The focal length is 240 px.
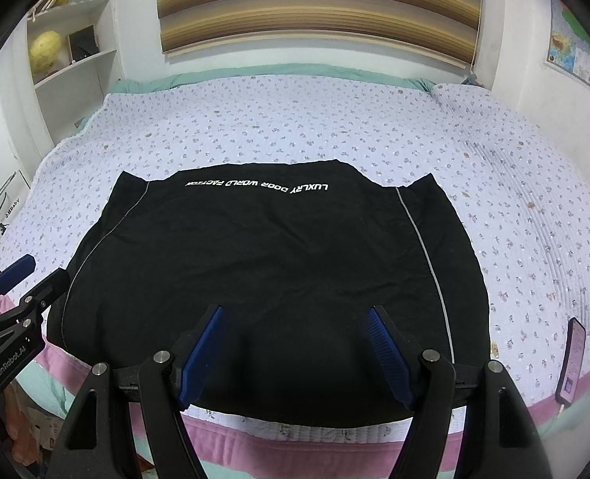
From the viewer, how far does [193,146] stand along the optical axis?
20.07 inches

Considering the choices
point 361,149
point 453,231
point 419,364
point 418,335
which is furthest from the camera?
point 361,149

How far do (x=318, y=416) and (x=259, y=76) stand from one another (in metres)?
1.016

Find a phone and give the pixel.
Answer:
(571,360)

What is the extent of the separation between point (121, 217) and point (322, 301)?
0.300 metres

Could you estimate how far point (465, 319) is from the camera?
16.7 cm

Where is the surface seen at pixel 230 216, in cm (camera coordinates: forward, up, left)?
(22.8, 2.2, 6.3)

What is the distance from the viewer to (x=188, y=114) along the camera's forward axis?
632 mm

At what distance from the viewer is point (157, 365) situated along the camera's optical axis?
2.54 inches

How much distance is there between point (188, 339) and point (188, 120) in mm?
709

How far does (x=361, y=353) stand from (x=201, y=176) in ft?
0.885

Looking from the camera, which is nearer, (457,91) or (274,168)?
(274,168)

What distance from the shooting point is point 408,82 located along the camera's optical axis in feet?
2.473

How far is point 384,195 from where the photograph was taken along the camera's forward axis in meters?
0.289

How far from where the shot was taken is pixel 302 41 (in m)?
0.731

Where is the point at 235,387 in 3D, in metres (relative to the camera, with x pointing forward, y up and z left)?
(0.138, -0.101, 0.041)

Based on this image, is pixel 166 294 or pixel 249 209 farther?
pixel 249 209

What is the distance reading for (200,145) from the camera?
0.511 meters
